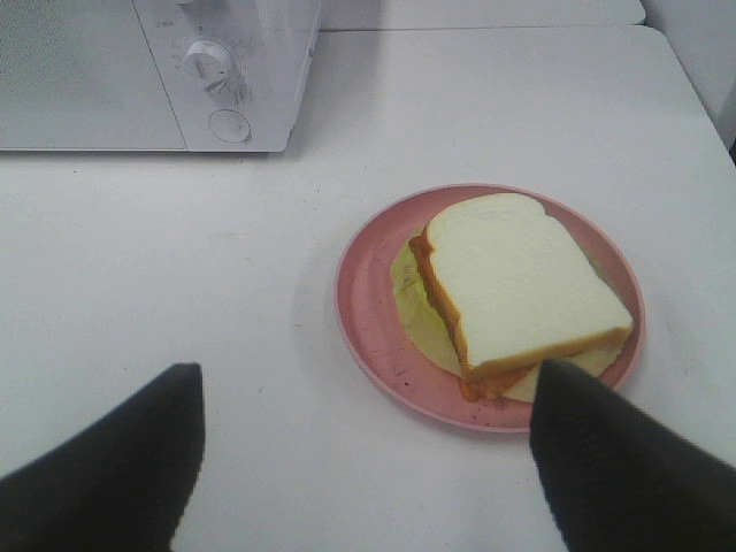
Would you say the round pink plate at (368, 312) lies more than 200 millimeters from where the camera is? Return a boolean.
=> True
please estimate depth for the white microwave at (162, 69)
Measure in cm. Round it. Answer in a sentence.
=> From the viewpoint of this photo, the white microwave at (162, 69) is 47 centimeters away.
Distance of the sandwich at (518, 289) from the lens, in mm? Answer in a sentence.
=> The range from the camera to the sandwich at (518, 289) is 371 millimeters.
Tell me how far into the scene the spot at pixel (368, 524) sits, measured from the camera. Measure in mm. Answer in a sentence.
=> The z-distance from the camera to the spot at pixel (368, 524) is 329 millimeters.
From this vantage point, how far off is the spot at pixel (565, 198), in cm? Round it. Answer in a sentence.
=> Along the camera's viewing axis, the spot at pixel (565, 198) is 49 centimeters out.
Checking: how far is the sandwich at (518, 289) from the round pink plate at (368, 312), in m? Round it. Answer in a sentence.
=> A straight line from the sandwich at (518, 289) to the round pink plate at (368, 312) would be 0.11 meters long.
